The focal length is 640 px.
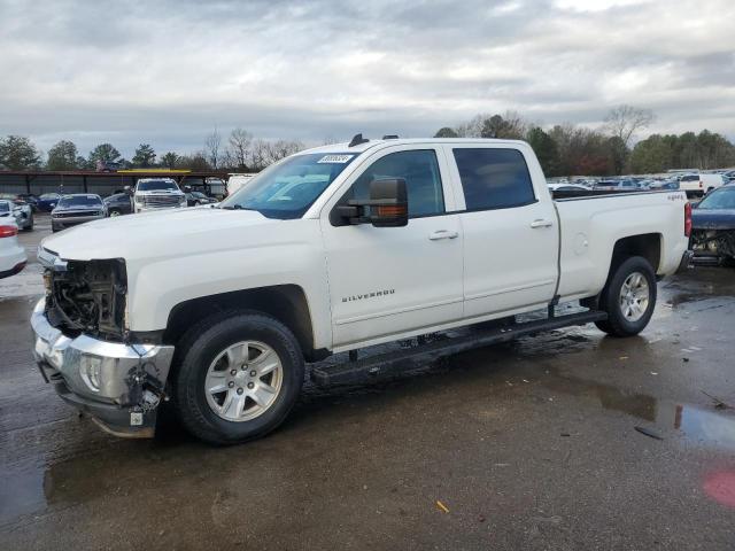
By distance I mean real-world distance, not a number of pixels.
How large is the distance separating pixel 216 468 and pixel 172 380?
2.03 feet

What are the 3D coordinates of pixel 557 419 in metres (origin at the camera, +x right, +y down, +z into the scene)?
(1.39, 1.06, 4.66)

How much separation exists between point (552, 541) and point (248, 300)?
249 centimetres

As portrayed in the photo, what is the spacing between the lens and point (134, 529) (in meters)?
3.29

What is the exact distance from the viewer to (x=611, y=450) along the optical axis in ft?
13.5

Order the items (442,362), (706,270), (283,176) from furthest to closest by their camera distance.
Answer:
(706,270) → (442,362) → (283,176)

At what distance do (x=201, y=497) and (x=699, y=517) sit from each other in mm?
2681

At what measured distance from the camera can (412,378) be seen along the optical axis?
5.80 meters

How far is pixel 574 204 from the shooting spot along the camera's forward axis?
6102 mm

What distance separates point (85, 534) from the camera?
3244 mm

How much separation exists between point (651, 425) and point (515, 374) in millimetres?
1443

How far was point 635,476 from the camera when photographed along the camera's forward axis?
3.74 meters

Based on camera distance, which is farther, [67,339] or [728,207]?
[728,207]

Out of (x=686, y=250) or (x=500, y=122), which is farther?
(x=500, y=122)

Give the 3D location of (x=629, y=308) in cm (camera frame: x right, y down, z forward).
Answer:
(283, 35, 686)

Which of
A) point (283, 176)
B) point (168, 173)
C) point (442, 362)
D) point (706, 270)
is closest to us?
point (283, 176)

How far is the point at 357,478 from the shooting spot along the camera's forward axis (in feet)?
12.5

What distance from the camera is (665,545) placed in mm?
3043

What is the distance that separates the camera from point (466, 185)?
534 cm

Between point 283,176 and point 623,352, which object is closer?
point 283,176

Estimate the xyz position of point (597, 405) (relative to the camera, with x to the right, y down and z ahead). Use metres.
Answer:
(1.79, 1.01, 4.94)

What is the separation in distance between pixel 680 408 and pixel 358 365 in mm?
2488

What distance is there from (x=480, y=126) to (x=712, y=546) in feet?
242
